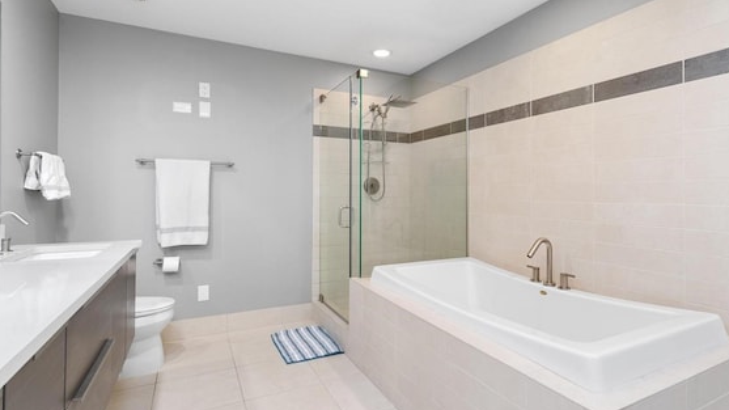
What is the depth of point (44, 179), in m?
2.152
